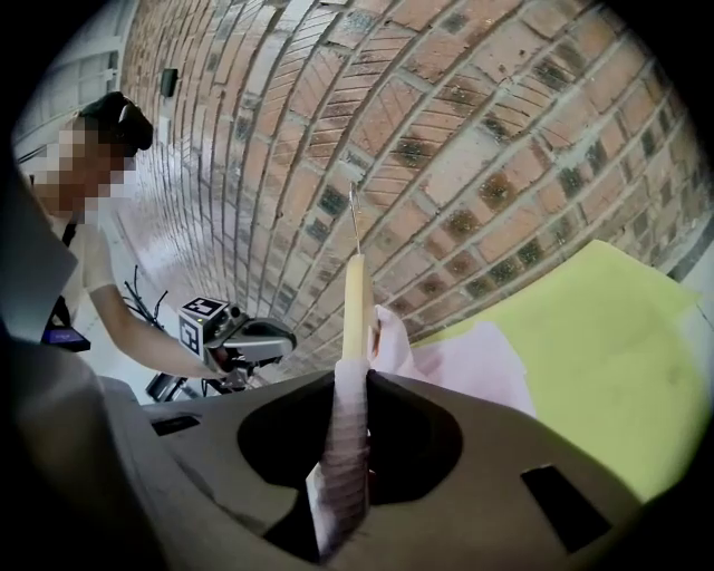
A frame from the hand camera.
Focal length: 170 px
Is the point at column 383, row 191 out past 20 inches from the camera? True or false?
=> False.
How far back from the lens is the point at column 350, row 373? A rough figure will do.
=> Roughly 4 inches.
The point at column 337, row 441 further away than the point at column 309, row 187? True or false?
=> False.
